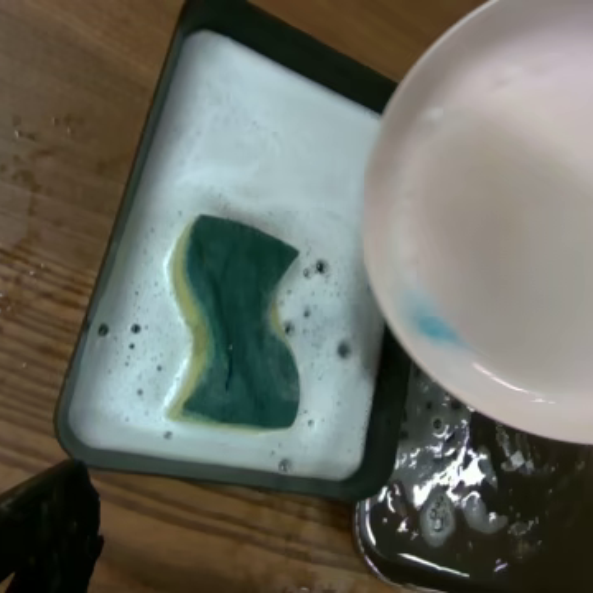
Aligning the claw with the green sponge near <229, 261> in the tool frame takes 75 millimeters left and 40 millimeters down.
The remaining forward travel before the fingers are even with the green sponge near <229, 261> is 205 millimeters.
